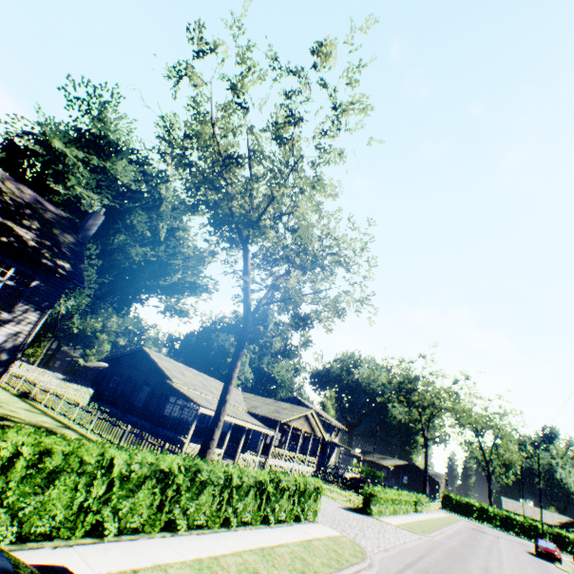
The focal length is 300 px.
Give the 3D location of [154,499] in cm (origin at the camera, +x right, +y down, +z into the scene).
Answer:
(-347, 558, 799)

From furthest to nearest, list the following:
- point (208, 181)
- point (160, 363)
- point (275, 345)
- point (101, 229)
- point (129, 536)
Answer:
point (275, 345) → point (101, 229) → point (160, 363) → point (208, 181) → point (129, 536)

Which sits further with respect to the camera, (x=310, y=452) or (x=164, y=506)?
(x=310, y=452)

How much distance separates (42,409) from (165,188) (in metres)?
37.8

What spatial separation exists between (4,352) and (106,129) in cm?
3447

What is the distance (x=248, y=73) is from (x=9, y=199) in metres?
13.6

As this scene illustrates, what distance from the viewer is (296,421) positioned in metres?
32.2

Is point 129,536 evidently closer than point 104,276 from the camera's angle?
Yes

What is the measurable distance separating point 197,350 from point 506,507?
244 feet

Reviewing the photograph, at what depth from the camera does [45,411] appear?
69.3 feet

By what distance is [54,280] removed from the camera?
577 inches

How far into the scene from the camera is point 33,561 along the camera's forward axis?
537cm

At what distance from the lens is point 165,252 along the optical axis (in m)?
51.7

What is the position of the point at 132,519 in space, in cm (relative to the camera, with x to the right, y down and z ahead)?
(-372, 561, 735)

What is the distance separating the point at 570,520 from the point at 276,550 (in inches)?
3485

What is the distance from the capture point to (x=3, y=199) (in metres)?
15.1

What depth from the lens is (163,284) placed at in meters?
51.7

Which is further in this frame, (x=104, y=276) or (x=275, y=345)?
(x=275, y=345)

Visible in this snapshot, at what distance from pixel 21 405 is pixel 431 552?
2715 centimetres

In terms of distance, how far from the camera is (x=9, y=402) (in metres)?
20.2

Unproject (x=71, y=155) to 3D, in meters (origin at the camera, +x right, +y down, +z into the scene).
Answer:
(-24.67, -15.08, 35.35)

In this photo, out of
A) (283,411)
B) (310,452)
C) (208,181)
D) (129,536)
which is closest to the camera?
(129,536)

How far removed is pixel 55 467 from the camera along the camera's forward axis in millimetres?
6210
